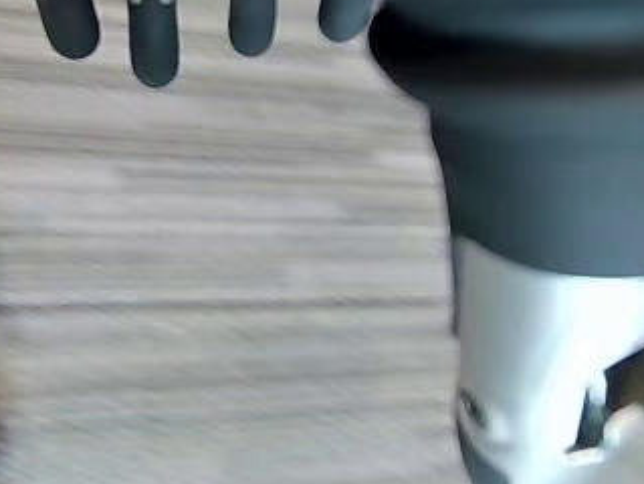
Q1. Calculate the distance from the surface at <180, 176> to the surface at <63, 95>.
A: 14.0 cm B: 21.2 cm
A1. A

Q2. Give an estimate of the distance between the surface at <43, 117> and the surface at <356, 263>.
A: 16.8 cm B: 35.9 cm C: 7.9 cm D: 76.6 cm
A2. B

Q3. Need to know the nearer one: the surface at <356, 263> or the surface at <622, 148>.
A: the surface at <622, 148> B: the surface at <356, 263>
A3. A

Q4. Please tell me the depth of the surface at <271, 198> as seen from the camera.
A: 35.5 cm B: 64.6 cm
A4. B

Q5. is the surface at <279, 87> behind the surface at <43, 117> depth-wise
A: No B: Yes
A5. B

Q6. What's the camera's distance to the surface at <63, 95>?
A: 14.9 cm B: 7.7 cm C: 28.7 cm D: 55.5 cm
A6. D

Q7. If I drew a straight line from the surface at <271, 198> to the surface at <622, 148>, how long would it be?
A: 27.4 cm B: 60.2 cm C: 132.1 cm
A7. B

